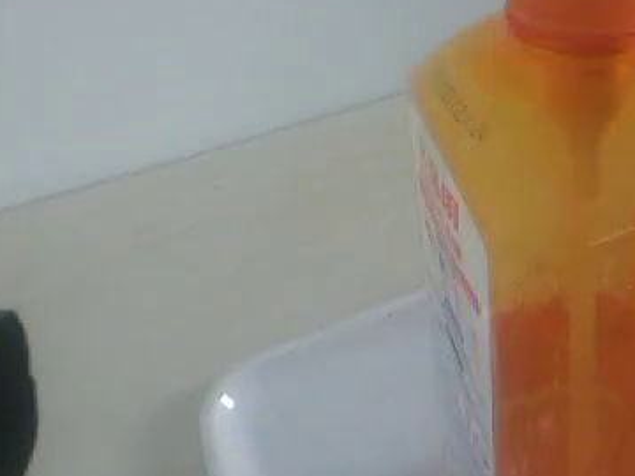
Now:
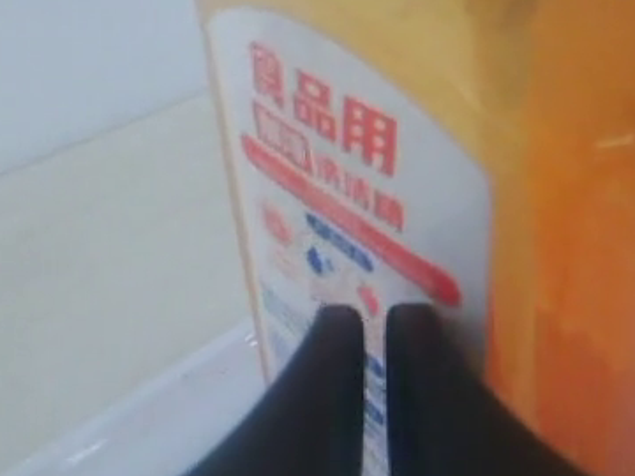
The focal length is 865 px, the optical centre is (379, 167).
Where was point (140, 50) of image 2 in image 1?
[409, 46]
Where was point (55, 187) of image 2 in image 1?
[330, 149]
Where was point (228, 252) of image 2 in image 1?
hidden
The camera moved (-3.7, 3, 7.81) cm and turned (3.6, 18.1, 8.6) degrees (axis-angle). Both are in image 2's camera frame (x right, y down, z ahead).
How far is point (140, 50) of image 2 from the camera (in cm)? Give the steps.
Match in image 1: (409, 46)
Lens distortion: small
Without the rotation = (409, 46) rotated by (-3.6, -18.1, -8.6) degrees = (115, 115)
Parallax in y = 115 − 50 = 65 px
Pixels from centre = 115 − 167 = -52 px
Depth = (focal length × move down − pixels from centre × move ahead) / parallax = (865 × 3 − (-52) × 7.81) / 65 = (2595 − (-406.12)) / 65 = 3001.12 / 65 = 46.2 cm
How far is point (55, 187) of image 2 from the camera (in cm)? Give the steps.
Match in image 1: (330, 149)
Lens distortion: small
Without the rotation = (330, 149) rotated by (-3.6, -18.1, -8.6) degrees = (44, 234)
Parallax in y = 234 − 187 = 47 px
Pixels from centre = 234 − 167 = 67 px
Depth = (focal length × move down − pixels from centre × move ahead) / parallax = (865 × 3 − 67 × 7.81) / 47 = (2595 − 523.27) / 47 = 2071.73 / 47 = 44.1 cm
